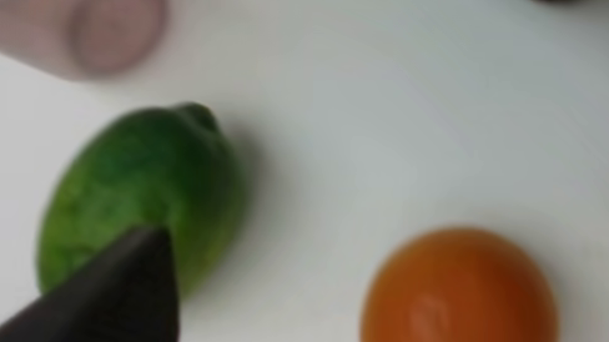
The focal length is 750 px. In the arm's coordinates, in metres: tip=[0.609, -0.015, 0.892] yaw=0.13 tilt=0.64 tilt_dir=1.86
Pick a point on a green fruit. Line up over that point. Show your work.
Green fruit: at (131, 192)
Going straight down, the gripper lands at: (456, 251)
Gap right in the picture: about -0.110 m
Gap up in the picture: about 0.020 m
Picture right, in the arm's axes = (cos(yaw), sin(yaw)) = (cos(0.13), sin(0.13)) = (0.992, 0.130)
Picture up, in the arm's axes = (-sin(yaw), cos(yaw)) = (-0.130, 0.992)
Move = gap right * picture right + gap up * picture up = -0.110 * (0.992, 0.130) + 0.020 * (-0.130, 0.992) = (-0.112, 0.006) m
New position = tip + move = (0.609, -0.015) + (-0.112, 0.006) = (0.497, -0.009) m
Distance to move = sqrt((-0.112)^2 + 0.006^2) = 0.112 m
Lined up before moving (within 0.02 m)? 0.112 >= 0.02, so no
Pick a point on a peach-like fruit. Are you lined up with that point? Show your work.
Peach-like fruit: at (459, 296)
Going straight down, the gripper lands at: (456, 251)
Gap right in the picture: about 0.001 m
Gap up in the picture: about -0.014 m
Picture right, in the arm's axes = (cos(yaw), sin(yaw)) = (cos(0.13), sin(0.13)) = (0.992, 0.130)
Picture up, in the arm's axes = (-sin(yaw), cos(yaw)) = (-0.130, 0.992)
Move = gap right * picture right + gap up * picture up = 0.001 * (0.992, 0.130) + (-0.014) * (-0.130, 0.992) = (0.003, -0.014) m
New position = tip + move = (0.609, -0.015) + (0.003, -0.014) = (0.612, -0.029) m
Distance to move = sqrt(0.003^2 + (-0.014)^2) = 0.014 m
Lined up (within 0.02 m)? 0.014 < 0.02, so yes
